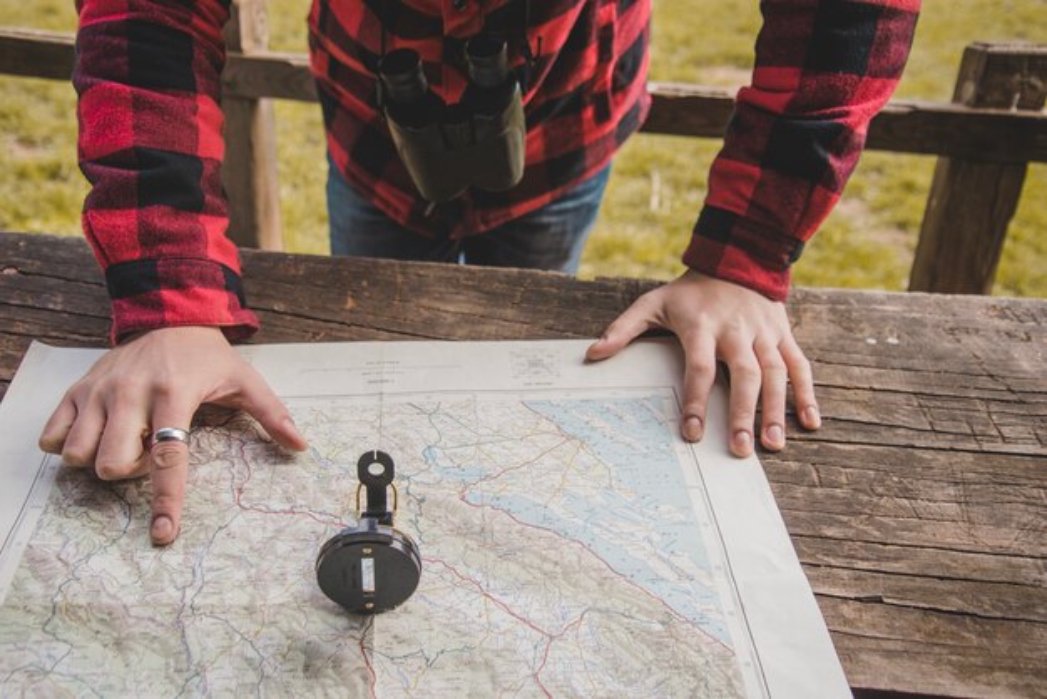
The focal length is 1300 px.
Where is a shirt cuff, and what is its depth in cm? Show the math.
Pixel: (178, 296)
Opposite edges: (109, 291), (256, 316)
Size in pixels = √((256 - 109)² + (316 - 291)²) = 149 px
True size ≈ 11.7 cm
Distance = focal length × true size / size in pixels = 1300 × 11.7 / 149 = 102.1 cm
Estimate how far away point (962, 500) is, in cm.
95.5
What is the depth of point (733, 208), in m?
1.101
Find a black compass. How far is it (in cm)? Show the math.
Pixel: (370, 549)
Opposite edges: (363, 612), (380, 452)
Size in pixels = √((380 - 363)² + (612 - 452)²) = 161 px
True size ≈ 10.5 cm
Distance = focal length × true size / size in pixels = 1300 × 10.5 / 161 = 84.8 cm
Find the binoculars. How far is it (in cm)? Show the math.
Pixel: (459, 126)
Opposite edges: (405, 49), (504, 189)
Size in pixels = √((504 - 405)² + (189 - 49)²) = 171 px
True size ≈ 15.0 cm
Distance = focal length × true size / size in pixels = 1300 × 15.0 / 171 = 114.0 cm
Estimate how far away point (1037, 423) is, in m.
1.028
